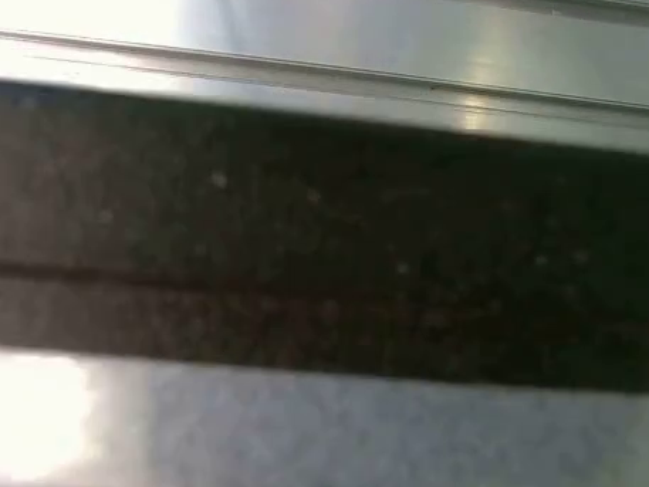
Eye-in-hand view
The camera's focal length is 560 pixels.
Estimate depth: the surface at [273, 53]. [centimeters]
The depth is 21.1 centimeters.
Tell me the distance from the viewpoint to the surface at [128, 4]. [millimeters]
That's 201 millimeters.
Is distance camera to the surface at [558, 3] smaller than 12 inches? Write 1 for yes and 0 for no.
1
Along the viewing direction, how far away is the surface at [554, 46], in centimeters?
Its depth is about 22.6 centimeters.
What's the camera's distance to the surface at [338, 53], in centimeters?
Approximately 21.5 centimeters.
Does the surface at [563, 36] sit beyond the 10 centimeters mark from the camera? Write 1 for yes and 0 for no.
1
